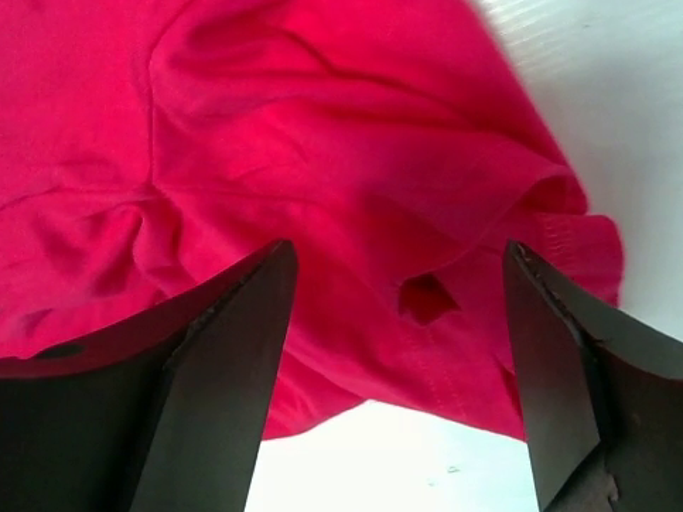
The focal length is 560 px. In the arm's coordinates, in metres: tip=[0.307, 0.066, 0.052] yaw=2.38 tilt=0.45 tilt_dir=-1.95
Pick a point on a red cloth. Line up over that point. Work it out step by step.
Red cloth: pixel (228, 57)
Where the gripper would land: (413, 216)
Error right in the picture: about -0.051 m
Error up in the picture: about 0.047 m
Picture right, in the arm's axes = (cos(yaw), sin(yaw)) = (cos(2.38), sin(2.38)) = (-0.724, 0.690)
Picture up, in the arm's axes = (-sin(yaw), cos(yaw)) = (-0.690, -0.724)
Move = error right * picture right + error up * picture up = -0.051 * (-0.724, 0.690) + 0.047 * (-0.690, -0.724) = (0.004, -0.069) m
Goal = tip + move = (0.307, 0.066) + (0.004, -0.069) = (0.311, -0.003) m
Length of the move = sqrt(0.004^2 + (-0.069)^2) = 0.069 m
Lined up already (within 0.02 m)? 0.069 >= 0.02, so no
